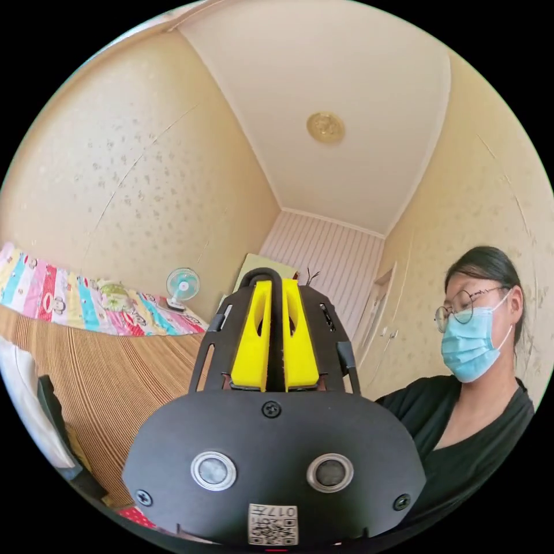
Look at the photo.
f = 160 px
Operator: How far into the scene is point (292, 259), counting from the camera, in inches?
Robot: ~150.0 inches
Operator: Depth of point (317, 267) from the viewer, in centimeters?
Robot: ~363.9 centimeters
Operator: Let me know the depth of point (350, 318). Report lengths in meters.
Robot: ~3.307 meters
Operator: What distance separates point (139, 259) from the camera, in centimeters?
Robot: ~162.3 centimeters
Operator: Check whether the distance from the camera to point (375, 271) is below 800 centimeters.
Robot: yes
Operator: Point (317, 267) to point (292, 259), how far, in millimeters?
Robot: ~628 millimeters
